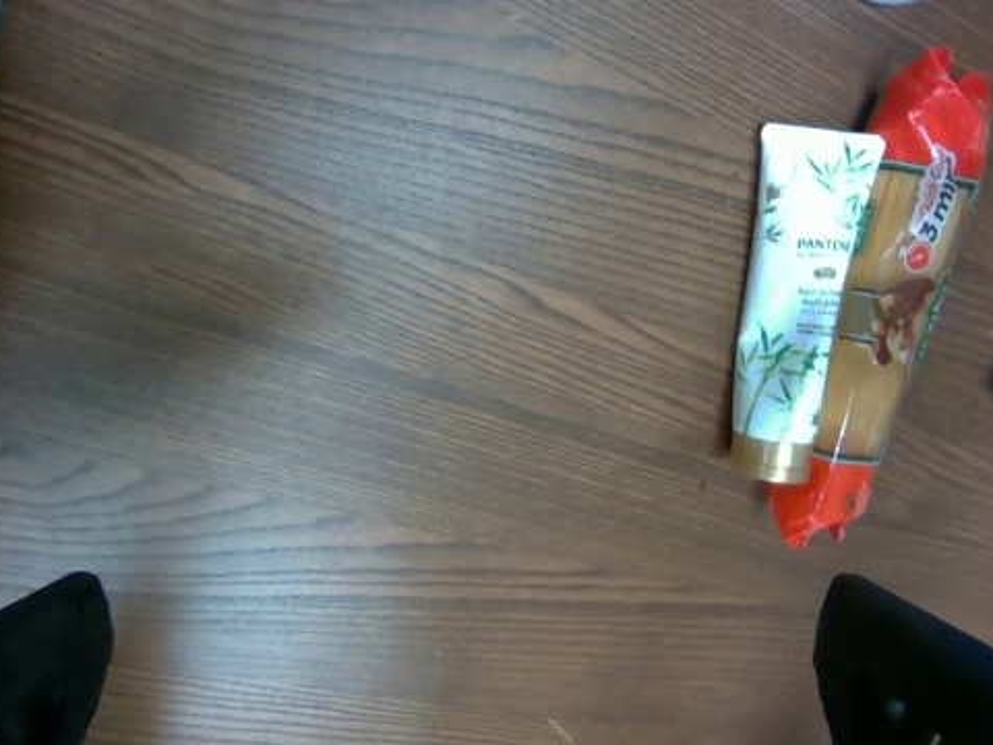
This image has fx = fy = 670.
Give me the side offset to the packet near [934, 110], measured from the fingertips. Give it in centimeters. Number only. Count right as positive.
27.6
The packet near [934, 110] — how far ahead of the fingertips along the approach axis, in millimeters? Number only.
337
